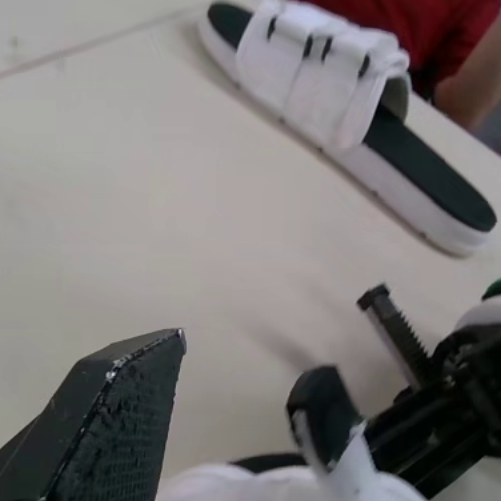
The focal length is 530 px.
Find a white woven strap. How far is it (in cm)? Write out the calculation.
Pixel: (319, 68)
Edges: (302, 132), (343, 19)
Apparent size = sqrt((343 - 302)^2 + (132 - 19)^2) = 120 px
Real size: about 8.1 cm
Depth = focal length * real size / apparent size = 530 * 8.1 / 120 = 35.8 cm
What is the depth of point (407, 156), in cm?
37.8
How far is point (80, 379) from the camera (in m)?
0.072
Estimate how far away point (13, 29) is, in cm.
27.5
